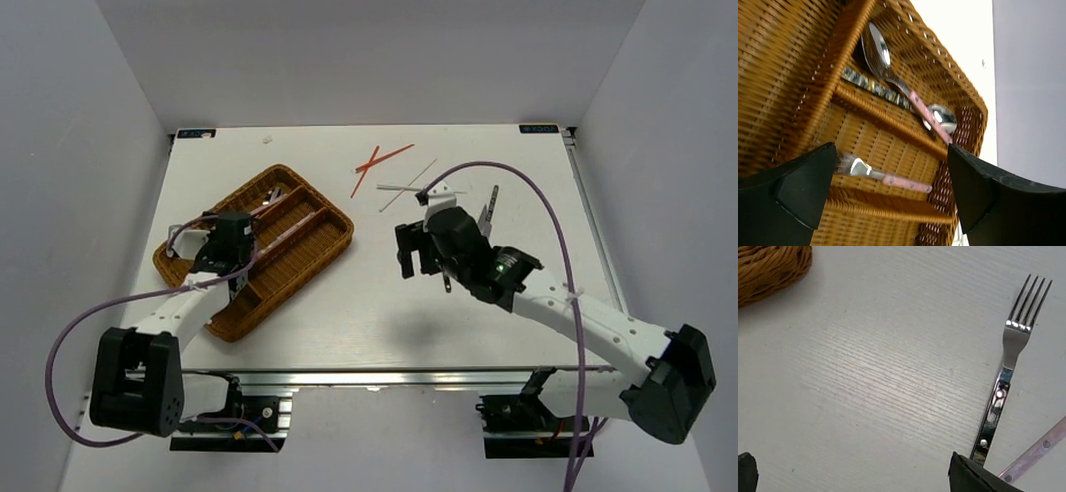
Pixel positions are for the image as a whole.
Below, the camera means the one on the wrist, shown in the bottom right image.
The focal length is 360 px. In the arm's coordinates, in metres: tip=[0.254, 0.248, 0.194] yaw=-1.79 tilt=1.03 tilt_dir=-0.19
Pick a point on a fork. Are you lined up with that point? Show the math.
Fork: pixel (1013, 343)
Spot straight below the gripper: (873, 469)
Gap right in the picture ≈ 0.129 m
Gap up in the picture ≈ 0.116 m
Picture right, in the arm's axes = (cos(yaw), sin(yaw)) = (cos(-1.79), sin(-1.79)) = (-0.217, -0.976)
Picture up, in the arm's axes = (-sin(yaw), cos(yaw)) = (0.976, -0.217)
Move = gap right · picture right + gap up · picture up = 0.129 · (-0.217, -0.976) + 0.116 · (0.976, -0.217) = (0.085, -0.151) m
Goal = tip + move = (0.254, 0.248) + (0.085, -0.151) = (0.339, 0.097) m
Distance to move = √(0.085² + (-0.151)²) = 0.173 m
Lined up (within 0.02 m)? 0.173 ≥ 0.02, so no
